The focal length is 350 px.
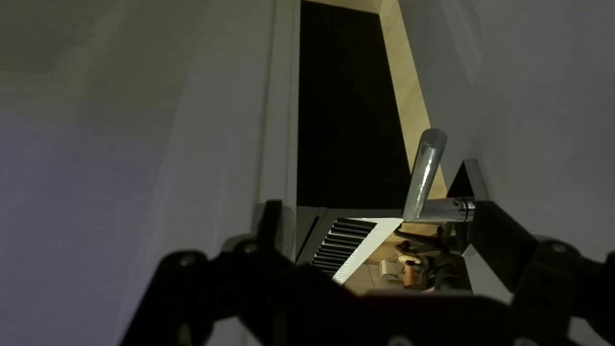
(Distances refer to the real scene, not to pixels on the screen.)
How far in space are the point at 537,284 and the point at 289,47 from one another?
1.519 feet

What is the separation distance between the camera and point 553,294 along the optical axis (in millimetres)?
87

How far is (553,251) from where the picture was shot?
0.113 meters

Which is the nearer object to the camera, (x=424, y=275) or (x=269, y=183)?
(x=269, y=183)

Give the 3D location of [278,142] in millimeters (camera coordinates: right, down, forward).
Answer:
(-35, -37, 402)

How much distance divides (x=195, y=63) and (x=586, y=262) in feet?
1.547

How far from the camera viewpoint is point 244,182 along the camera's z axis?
0.363 m

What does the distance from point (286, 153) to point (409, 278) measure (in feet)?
5.236

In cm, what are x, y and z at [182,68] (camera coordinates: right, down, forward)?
(-17.3, -14.4, 47.9)

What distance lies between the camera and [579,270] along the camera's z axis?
0.110 m

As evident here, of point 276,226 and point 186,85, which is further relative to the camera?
point 186,85

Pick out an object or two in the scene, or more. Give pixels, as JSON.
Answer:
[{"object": "lever", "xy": [425, 174]}]

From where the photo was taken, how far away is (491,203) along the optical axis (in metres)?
0.149

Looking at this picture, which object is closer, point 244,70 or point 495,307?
point 495,307

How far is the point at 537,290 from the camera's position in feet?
0.289

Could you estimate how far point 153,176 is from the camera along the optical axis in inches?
15.22

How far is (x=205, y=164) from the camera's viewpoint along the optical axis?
378 millimetres

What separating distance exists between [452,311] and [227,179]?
0.302 meters
